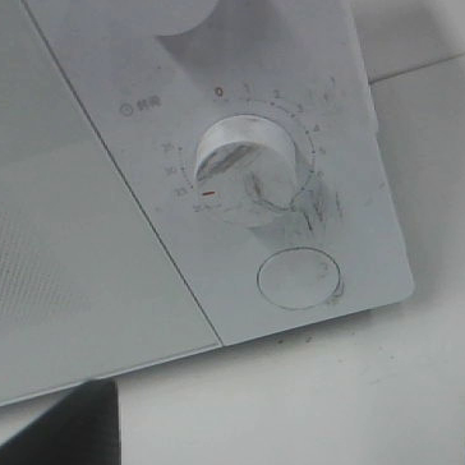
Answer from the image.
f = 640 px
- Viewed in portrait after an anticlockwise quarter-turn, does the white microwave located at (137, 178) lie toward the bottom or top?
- bottom
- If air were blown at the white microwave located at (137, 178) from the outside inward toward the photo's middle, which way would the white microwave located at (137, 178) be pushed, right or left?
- right
